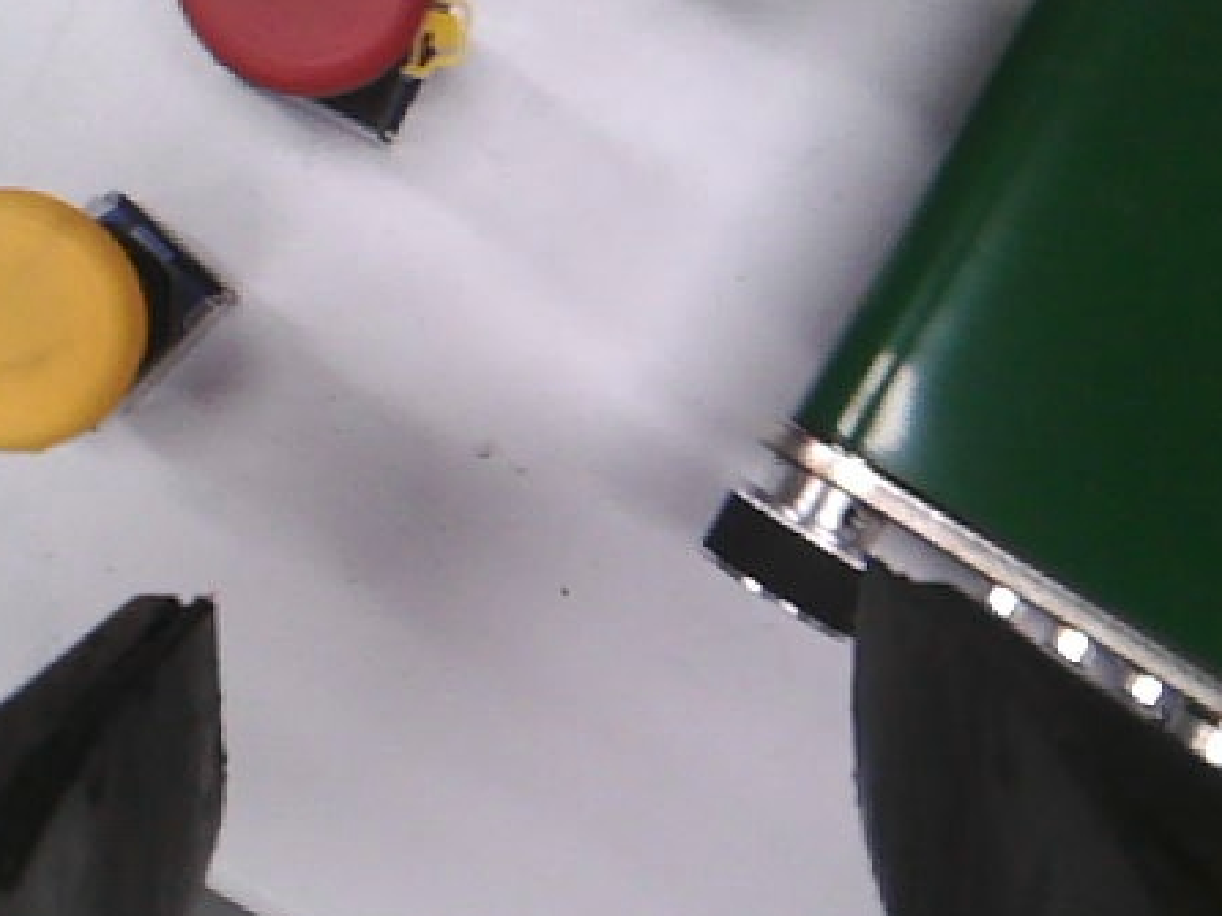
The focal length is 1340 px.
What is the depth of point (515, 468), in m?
0.277
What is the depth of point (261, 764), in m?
0.277
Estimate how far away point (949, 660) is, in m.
0.104
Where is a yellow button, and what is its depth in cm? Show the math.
Location: (15, 318)
Opposite edges: (10, 190), (10, 449)
Size in the image = 449 - 190 = 259 px
Real size: about 3.8 cm
Depth = focal length * real size / size in the image = 1340 * 3.8 / 259 = 19.7 cm
